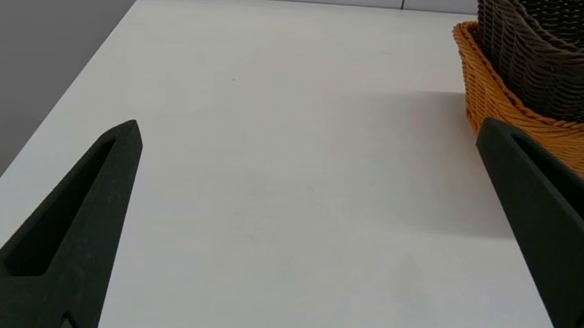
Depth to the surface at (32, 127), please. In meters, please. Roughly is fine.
I'd estimate 0.89 m.

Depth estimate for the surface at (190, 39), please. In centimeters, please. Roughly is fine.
About 58 cm from the camera.

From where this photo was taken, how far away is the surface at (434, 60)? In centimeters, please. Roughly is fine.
Somewhere near 60 cm.

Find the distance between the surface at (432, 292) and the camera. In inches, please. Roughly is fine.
Around 13 in.

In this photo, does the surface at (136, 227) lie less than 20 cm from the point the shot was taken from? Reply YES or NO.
NO

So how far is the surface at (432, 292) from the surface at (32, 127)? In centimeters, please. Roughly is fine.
It comes to 86 cm.

